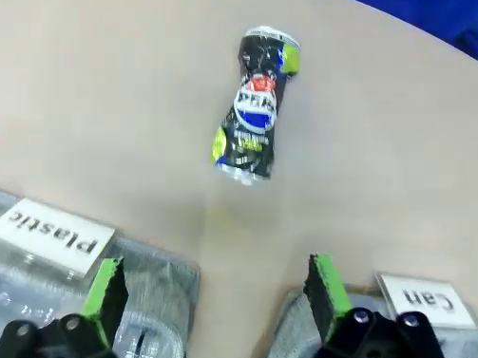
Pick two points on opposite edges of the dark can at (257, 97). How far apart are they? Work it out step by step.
Real size ≈ 13.3 cm
Opposite edges: (236, 179), (276, 30)
Size in the image = sqrt((276 - 236)^2 + (179 - 30)^2) = 154 px
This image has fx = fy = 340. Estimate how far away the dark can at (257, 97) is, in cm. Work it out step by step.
Depth = focal length * real size / size in the image = 340 * 13.3 / 154 = 29.4 cm
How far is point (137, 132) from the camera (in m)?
0.332
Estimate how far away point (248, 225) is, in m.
0.331
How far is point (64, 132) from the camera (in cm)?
33.4
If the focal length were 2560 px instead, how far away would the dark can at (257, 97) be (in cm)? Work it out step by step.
Depth = focal length * real size / size in the image = 2560 * 13.3 / 154 = 221.1 cm
